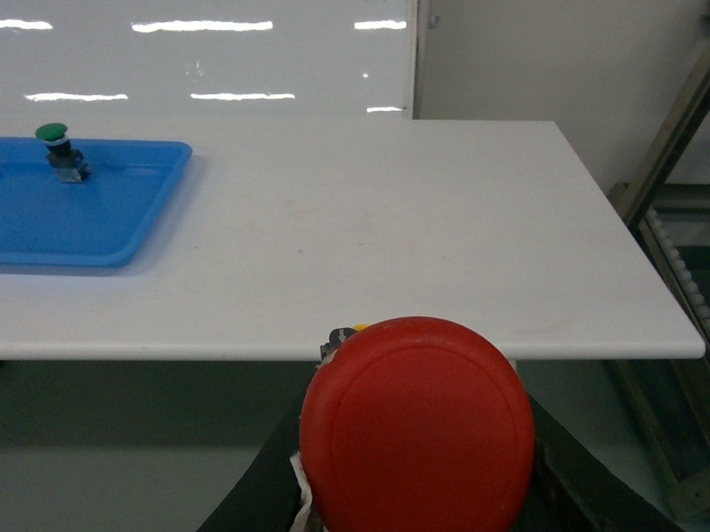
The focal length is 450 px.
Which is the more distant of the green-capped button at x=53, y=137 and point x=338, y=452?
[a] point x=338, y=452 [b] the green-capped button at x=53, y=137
b
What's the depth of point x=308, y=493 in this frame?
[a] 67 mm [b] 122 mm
a
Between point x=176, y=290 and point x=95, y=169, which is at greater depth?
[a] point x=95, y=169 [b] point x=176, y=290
a
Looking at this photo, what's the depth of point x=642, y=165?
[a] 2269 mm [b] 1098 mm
b
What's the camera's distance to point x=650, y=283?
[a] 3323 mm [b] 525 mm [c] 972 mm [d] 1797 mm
b
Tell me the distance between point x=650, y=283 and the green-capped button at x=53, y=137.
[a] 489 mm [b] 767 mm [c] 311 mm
b
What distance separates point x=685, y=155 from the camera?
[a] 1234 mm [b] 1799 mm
a
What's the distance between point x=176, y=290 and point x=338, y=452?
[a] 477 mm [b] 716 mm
a
